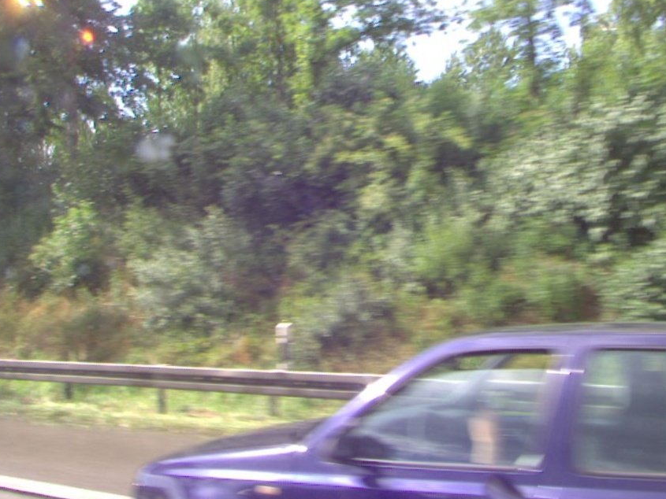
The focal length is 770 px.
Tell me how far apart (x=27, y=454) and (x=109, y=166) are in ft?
46.7

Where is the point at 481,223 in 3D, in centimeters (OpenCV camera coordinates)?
(259, -42, 1354)

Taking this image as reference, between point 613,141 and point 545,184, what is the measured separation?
128 centimetres

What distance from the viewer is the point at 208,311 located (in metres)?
14.9

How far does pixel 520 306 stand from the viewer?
12.2 metres

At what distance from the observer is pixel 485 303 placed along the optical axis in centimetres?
1214

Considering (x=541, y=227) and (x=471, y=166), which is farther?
(x=471, y=166)

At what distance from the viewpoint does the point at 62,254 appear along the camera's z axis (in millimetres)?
19041

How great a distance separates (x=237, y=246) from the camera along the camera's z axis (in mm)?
15643

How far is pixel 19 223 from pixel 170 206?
4777 mm

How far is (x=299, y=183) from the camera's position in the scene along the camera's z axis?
54.0 feet

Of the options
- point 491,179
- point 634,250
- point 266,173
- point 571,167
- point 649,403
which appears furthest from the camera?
point 266,173

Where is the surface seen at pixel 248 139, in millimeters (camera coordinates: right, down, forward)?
(-2013, -2493, 18688)

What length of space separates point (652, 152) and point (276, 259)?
24.1 ft

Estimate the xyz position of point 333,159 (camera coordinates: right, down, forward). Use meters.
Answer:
(0.01, -1.87, 17.03)

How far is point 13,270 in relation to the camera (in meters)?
19.8

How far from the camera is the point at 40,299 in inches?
737

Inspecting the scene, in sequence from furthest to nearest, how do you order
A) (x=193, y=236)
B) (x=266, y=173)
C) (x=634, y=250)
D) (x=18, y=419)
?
(x=266, y=173) > (x=193, y=236) > (x=634, y=250) > (x=18, y=419)

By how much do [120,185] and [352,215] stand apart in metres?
8.14

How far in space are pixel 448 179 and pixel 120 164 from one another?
364 inches

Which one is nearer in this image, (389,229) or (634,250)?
(634,250)

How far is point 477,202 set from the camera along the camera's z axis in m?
14.3

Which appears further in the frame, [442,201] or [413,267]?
[442,201]
